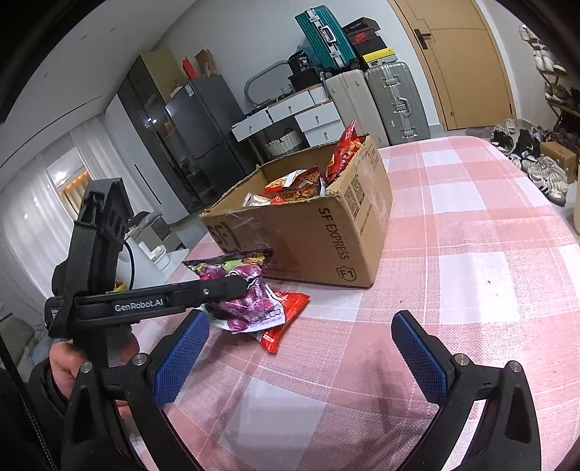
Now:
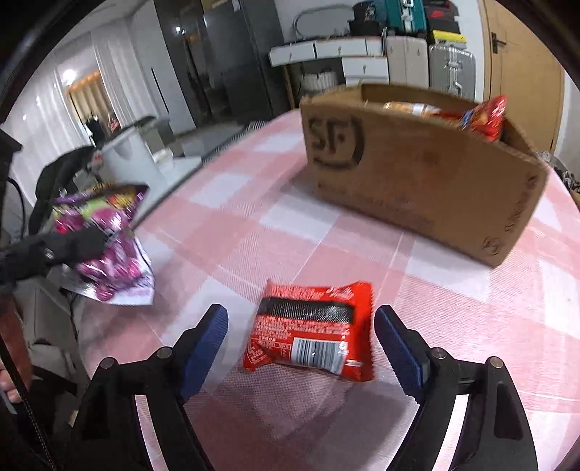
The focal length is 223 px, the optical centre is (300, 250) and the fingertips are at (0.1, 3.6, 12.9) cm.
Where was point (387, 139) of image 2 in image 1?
[240, 228]
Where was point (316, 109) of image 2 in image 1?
[206, 220]
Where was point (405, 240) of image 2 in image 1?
[291, 289]
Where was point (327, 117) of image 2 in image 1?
[212, 225]
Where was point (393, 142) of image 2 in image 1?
[244, 229]
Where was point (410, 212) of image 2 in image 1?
[281, 269]
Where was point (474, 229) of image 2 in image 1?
[323, 266]
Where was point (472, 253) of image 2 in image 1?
[339, 283]
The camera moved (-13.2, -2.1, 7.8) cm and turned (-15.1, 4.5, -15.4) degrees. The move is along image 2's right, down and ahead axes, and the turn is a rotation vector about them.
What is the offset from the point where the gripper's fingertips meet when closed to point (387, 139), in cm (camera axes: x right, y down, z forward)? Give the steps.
In image 1: (240, 228)
Lens distortion: too large to triangulate
Depth ≈ 14.2 cm
Right of the camera ≈ 6.5 cm
Down from the camera ≈ -8.3 cm
Offset = (right, down, depth) − fingertips = (6.5, -8.3, 14.2) − (0.1, 3.6, 12.9) = (6.4, -11.9, 1.3) cm
Between the fingers? no
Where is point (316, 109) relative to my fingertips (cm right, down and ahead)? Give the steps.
In image 1: (206, 220)
Lens distortion: too large to triangulate
Depth ≈ 16.1 cm
Right of the camera ≈ 1.4 cm
Down from the camera ≈ -12.0 cm
Offset = (right, down, depth) − fingertips = (1.4, -12.0, 16.1) − (0.1, 3.6, 12.9) = (1.3, -15.6, 3.2) cm
Between the fingers? no
